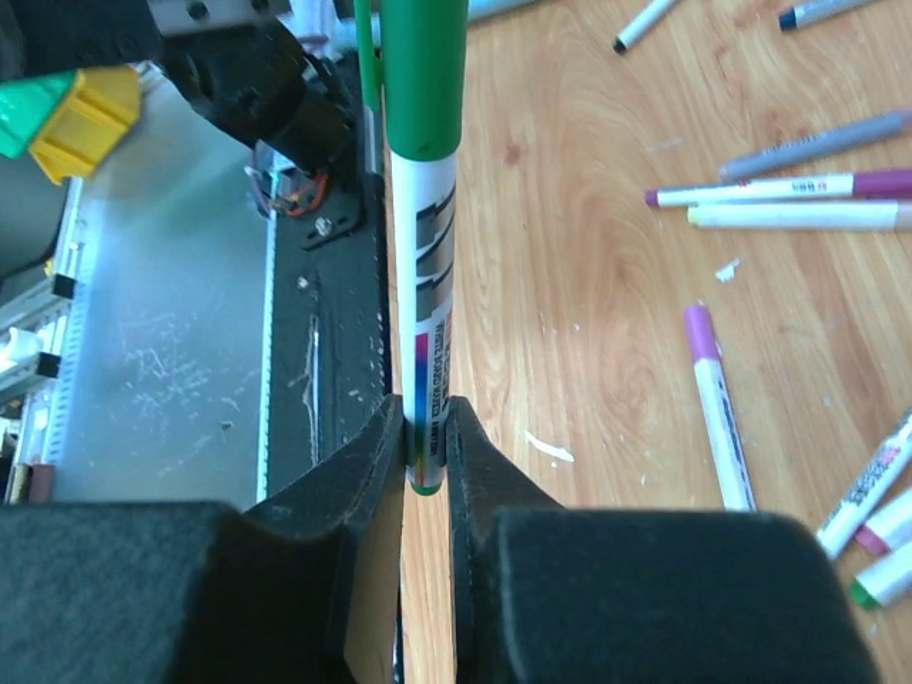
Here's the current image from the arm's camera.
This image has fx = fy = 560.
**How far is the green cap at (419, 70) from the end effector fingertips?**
approximately 9.5 cm

